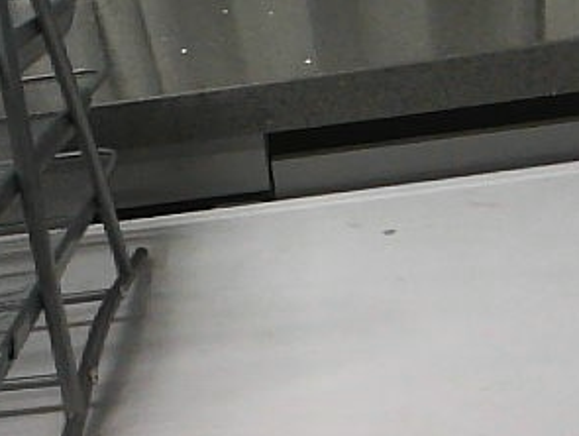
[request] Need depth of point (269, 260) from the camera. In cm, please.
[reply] 66.0
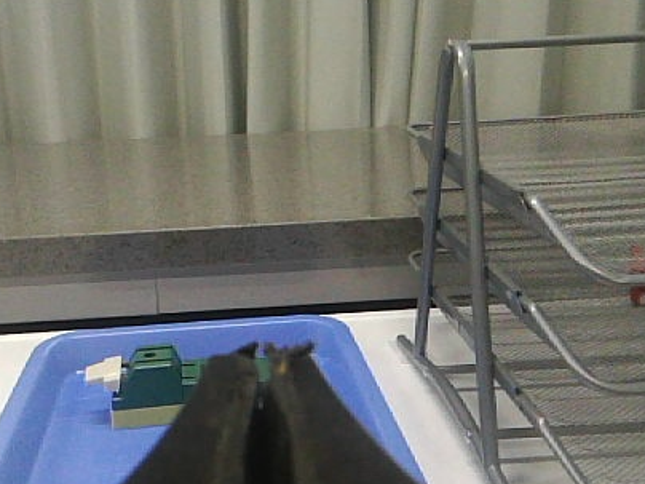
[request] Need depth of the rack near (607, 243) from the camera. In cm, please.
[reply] 44.8
